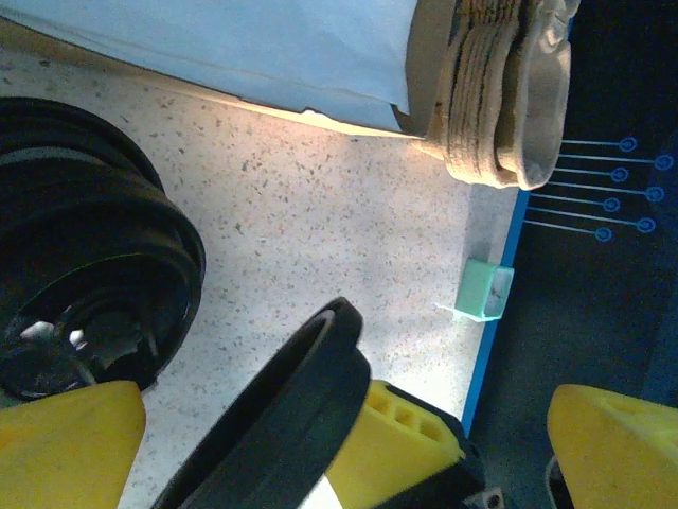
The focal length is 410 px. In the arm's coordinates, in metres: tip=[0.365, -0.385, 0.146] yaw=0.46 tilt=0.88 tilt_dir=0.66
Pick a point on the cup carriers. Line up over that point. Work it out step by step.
Cup carriers: at (499, 95)
Spot straight below the gripper: (326, 395)
Offset right in the image ≈ 0.200 m
Offset up in the image ≈ 0.074 m
Image right, in the arm's axes = (cos(yaw), sin(yaw)) = (cos(0.46), sin(0.46)) = (0.896, 0.444)
Image up, in the arm's axes = (-sin(yaw), cos(yaw)) = (-0.444, 0.896)
Move = offset right × image right + offset up × image up = 0.200 × (0.896, 0.444) + 0.074 × (-0.444, 0.896) = (0.146, 0.155) m
New position = tip + move = (0.365, -0.385) + (0.146, 0.155) = (0.511, -0.230) m
Distance to move = √(0.146² + 0.155²) = 0.213 m
Lined up before the move (within 0.02 m)? 0.213 ≥ 0.02, so no
